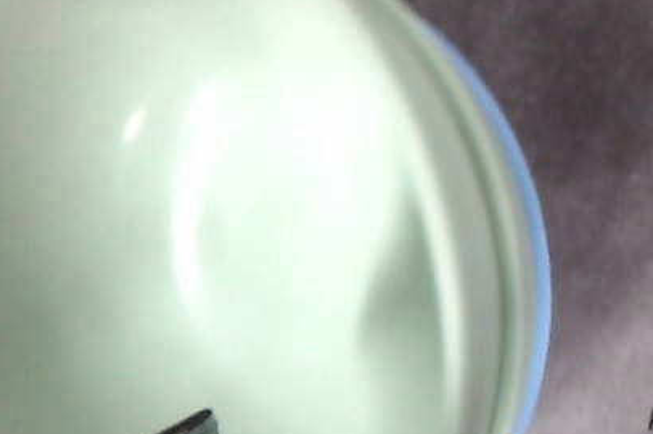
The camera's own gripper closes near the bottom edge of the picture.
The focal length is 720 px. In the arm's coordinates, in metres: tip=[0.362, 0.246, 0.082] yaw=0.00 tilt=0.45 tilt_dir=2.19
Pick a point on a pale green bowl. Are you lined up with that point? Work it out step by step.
Pale green bowl: pixel (213, 182)
Going straight down, the gripper lands at: (433, 428)
Error right in the image ≈ -0.074 m
Error up in the image ≈ 0.053 m
Image right, in the arm's axes = (cos(yaw), sin(yaw)) = (cos(0.00), sin(0.00)) = (1.000, 0.000)
Image up, in the arm's axes = (-sin(yaw), cos(yaw)) = (0.000, 1.000)
Move = error right × image right + error up × image up = -0.074 × (1.000, 0.000) + 0.053 × (0.000, 1.000) = (-0.074, 0.053) m
New position = tip + move = (0.362, 0.246) + (-0.074, 0.053) = (0.288, 0.299) m
Distance to move = √((-0.074)² + 0.053²) = 0.091 m
Lined up (within 0.02 m)? 0.091 ≥ 0.02, so no
